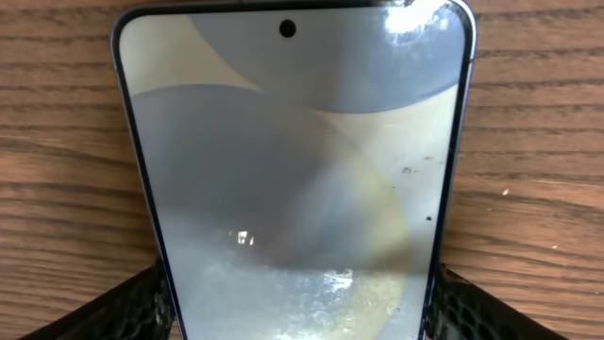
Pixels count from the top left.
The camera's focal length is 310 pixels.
Q: Shift needed to aim at the phone at x=294, y=98, excluding any forward motion? Answer in millimetres.
A: Left by 1 millimetre and up by 56 millimetres
